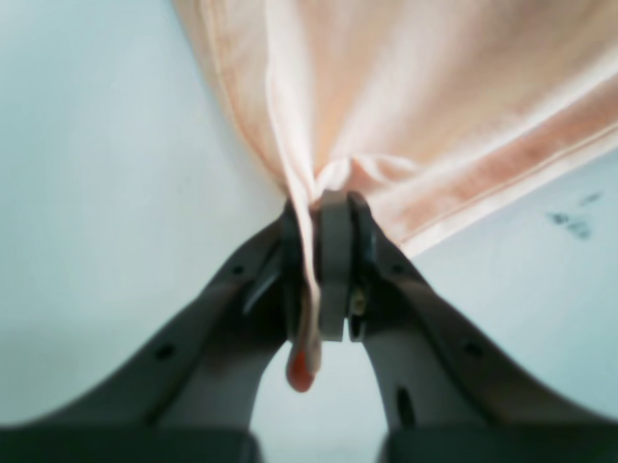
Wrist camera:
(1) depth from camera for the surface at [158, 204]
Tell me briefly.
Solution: The camera is 17.1 cm from the surface at [158, 204].
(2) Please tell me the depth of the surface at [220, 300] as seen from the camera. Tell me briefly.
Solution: Maybe 7.5 cm.
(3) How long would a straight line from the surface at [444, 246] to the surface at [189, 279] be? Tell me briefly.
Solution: ~11.3 cm
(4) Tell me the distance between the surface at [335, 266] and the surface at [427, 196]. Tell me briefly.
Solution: Roughly 5.4 cm in a straight line.
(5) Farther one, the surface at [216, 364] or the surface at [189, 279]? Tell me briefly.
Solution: the surface at [189, 279]
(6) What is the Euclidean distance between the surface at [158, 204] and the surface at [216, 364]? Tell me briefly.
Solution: 12.4 cm
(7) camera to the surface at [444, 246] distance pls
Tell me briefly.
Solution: Depth: 12.7 cm.
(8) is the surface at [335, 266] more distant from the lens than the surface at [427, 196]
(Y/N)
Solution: N
